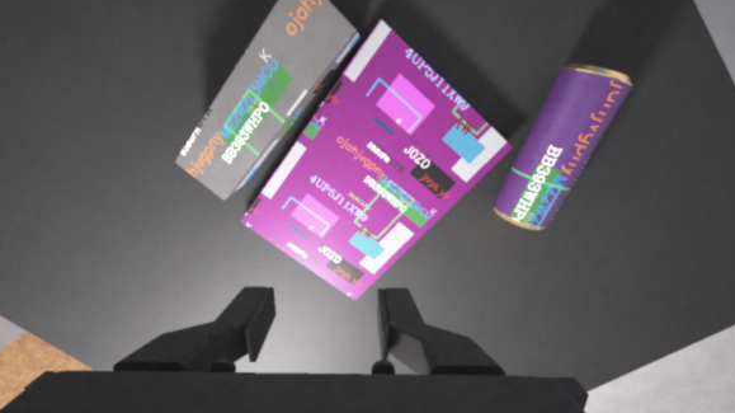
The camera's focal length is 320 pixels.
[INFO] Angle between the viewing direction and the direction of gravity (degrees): 21
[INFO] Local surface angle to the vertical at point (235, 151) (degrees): 90
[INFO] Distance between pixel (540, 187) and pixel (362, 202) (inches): 6
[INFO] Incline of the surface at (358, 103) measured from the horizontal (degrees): 0
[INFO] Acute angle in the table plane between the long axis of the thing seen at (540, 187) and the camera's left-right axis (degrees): 74
